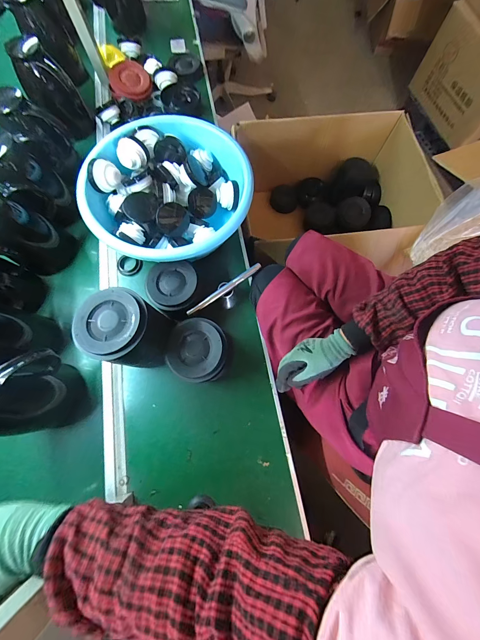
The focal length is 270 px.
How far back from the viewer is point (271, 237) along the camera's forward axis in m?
1.208

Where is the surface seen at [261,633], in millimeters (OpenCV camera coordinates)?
(17, 230, 232)

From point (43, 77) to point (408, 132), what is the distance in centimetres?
105.9

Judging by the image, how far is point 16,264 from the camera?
588 millimetres

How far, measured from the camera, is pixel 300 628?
0.732 ft

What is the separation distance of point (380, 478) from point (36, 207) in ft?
2.467

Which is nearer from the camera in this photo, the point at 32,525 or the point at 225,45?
the point at 32,525

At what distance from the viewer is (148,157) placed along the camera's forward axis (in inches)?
23.60

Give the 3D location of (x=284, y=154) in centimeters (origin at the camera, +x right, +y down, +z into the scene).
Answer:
(17.4, -65.2, 96.6)

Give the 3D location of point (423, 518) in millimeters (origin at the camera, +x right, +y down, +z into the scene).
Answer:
(129, 135, 204)

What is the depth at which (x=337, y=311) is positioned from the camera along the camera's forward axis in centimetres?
59.5

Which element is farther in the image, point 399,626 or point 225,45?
point 225,45

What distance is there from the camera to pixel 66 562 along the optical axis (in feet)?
1.031

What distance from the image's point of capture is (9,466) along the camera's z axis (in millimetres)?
578

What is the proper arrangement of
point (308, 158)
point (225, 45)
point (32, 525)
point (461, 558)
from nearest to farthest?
1. point (461, 558)
2. point (32, 525)
3. point (308, 158)
4. point (225, 45)

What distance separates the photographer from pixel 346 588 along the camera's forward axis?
22.7 cm

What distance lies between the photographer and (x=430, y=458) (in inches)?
8.95

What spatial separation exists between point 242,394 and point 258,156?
34.60 inches

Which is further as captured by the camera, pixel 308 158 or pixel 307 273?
pixel 308 158

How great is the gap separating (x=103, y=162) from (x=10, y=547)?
2.108 feet

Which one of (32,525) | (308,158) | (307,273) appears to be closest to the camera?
(32,525)

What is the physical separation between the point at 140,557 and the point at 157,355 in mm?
354
